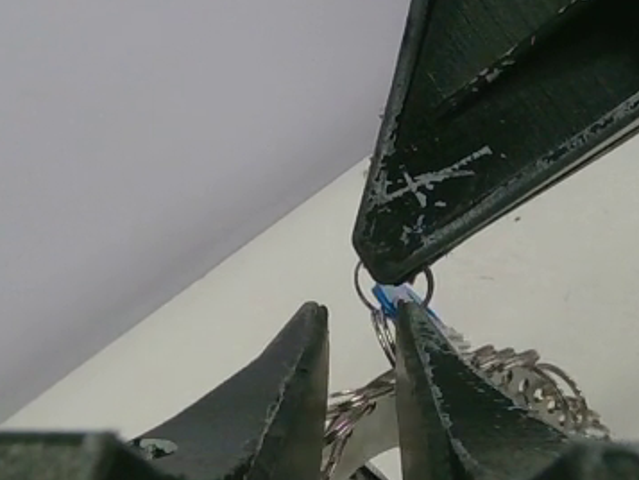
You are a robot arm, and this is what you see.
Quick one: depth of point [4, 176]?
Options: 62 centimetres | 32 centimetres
62 centimetres
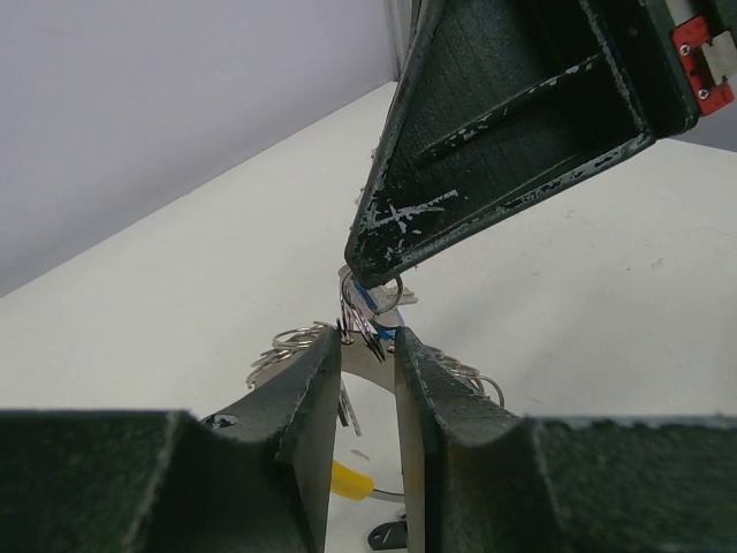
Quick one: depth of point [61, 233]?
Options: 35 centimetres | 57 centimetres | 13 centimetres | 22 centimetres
57 centimetres
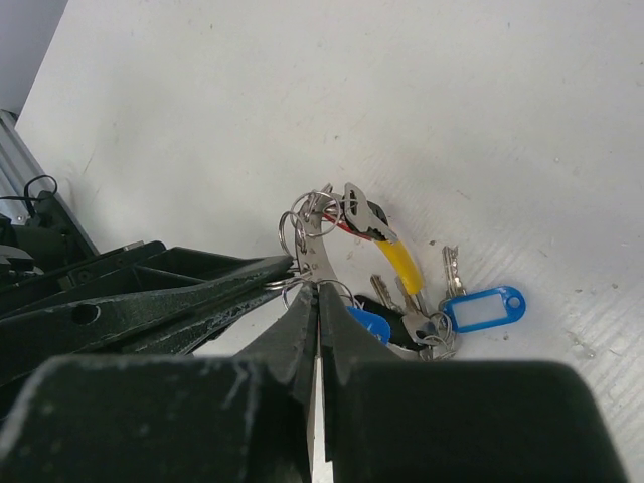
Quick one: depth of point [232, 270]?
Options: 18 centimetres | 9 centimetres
18 centimetres
